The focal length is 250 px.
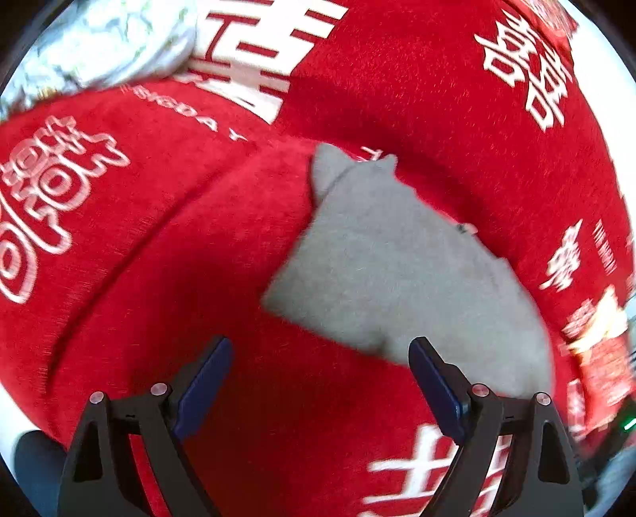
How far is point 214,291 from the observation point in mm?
149

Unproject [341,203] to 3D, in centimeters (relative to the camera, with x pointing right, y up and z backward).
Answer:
(2.0, 6.4, -22.4)

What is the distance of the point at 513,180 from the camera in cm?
32.6

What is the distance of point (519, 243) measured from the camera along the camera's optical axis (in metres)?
0.39

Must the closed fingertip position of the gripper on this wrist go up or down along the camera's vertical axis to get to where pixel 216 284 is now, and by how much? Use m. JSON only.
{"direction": "up", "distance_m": 0.026}

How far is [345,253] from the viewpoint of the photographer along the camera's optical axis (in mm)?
194

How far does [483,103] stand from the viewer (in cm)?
27.3

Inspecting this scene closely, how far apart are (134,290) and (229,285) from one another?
0.227ft

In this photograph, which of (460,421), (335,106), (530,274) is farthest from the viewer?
(530,274)

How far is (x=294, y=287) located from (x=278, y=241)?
52mm

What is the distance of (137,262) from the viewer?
14.3 centimetres

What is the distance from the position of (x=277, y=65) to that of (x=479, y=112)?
1.140 ft

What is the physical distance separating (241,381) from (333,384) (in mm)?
56

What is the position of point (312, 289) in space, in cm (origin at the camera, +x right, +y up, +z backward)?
(-0.5, -1.2, -16.3)

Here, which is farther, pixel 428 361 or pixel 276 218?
pixel 276 218

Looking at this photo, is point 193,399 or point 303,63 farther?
point 303,63

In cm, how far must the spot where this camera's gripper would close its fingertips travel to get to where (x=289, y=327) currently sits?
2.9

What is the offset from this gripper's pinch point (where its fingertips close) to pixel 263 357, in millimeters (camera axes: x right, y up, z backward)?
(-34, -16, -6)

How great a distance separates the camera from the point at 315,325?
153 millimetres

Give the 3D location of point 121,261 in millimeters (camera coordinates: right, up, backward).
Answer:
(-143, 8, -134)

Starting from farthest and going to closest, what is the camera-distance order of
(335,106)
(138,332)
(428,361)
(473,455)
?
(335,106)
(138,332)
(428,361)
(473,455)

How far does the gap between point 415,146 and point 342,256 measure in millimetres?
280

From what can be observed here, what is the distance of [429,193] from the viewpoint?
40.4 cm

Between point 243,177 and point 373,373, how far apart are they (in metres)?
0.23

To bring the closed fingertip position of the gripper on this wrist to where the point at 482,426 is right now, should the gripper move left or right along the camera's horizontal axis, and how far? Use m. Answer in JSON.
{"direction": "right", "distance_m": 0.049}

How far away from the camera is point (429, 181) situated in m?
0.38

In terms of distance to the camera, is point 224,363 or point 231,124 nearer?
point 224,363
